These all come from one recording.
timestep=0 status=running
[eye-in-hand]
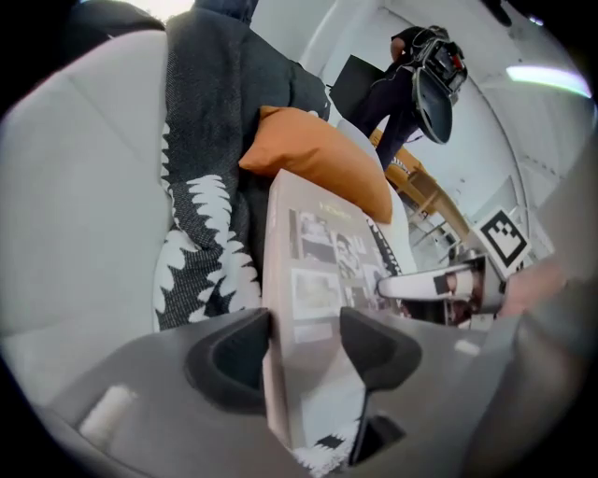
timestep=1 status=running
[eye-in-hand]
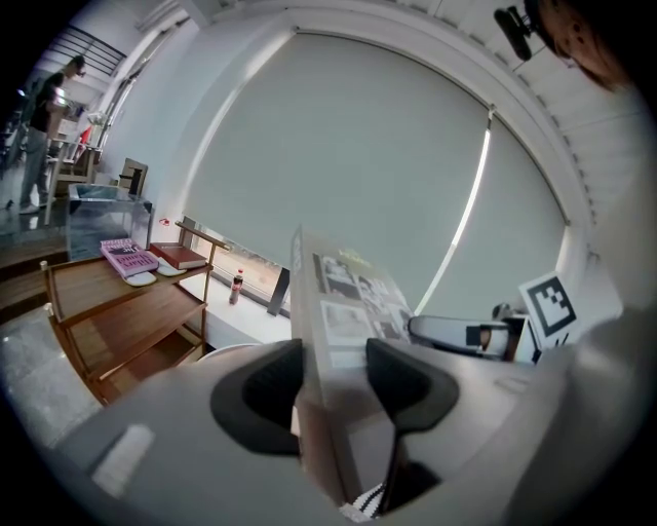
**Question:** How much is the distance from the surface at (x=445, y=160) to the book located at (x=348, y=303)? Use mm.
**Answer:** 1082 millimetres

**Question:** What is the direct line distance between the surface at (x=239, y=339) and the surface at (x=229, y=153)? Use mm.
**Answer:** 1116 millimetres

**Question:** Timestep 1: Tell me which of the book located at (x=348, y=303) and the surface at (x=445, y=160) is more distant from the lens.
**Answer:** the surface at (x=445, y=160)

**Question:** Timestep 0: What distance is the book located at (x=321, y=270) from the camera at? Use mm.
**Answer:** 115 millimetres

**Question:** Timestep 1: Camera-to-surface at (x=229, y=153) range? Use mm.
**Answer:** 737 millimetres

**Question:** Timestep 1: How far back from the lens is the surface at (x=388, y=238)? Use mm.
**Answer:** 811 millimetres

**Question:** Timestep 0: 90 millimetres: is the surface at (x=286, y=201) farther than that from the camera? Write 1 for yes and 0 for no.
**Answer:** 1

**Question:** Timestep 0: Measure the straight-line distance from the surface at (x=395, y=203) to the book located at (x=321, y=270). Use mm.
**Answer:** 478 millimetres

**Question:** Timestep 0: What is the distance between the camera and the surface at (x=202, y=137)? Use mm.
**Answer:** 135 millimetres

